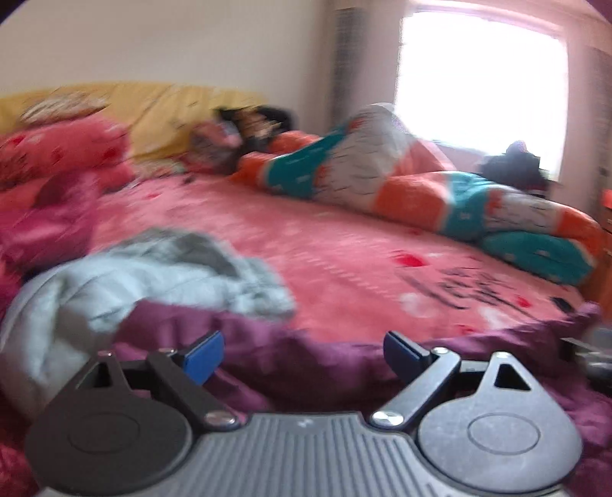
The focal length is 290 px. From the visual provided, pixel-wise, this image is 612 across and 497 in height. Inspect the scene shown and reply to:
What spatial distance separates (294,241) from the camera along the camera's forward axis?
0.567 m

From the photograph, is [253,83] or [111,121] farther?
[253,83]

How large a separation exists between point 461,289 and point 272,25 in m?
2.106

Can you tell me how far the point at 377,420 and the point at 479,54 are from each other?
2.409 metres

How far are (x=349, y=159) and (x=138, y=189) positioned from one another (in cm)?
76.9

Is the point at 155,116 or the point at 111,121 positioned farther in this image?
the point at 155,116

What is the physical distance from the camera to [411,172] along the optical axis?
87.4cm

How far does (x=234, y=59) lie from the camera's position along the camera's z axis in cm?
143.2

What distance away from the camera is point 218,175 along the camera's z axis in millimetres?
1256

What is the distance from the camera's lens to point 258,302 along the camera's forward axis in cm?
32.8

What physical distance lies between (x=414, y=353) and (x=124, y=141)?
1.087 metres

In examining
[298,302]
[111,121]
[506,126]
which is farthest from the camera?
[506,126]

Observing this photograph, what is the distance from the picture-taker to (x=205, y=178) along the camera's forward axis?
113.8 centimetres

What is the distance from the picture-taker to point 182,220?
64.5 centimetres

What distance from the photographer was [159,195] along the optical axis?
2.800 ft

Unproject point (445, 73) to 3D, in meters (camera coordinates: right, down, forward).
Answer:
(1.031, -1.436, 1.563)

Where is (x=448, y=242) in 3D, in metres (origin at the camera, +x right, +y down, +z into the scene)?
(0.377, -0.066, 0.687)

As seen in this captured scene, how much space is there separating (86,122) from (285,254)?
35.54 inches

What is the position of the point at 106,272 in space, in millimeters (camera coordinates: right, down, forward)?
(-167, 4, 198)

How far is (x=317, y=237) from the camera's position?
0.595m

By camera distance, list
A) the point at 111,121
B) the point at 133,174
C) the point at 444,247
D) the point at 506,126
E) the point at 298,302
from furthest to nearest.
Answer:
1. the point at 506,126
2. the point at 133,174
3. the point at 111,121
4. the point at 444,247
5. the point at 298,302

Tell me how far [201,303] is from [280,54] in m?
2.099

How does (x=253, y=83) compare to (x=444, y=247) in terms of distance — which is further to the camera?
(x=253, y=83)
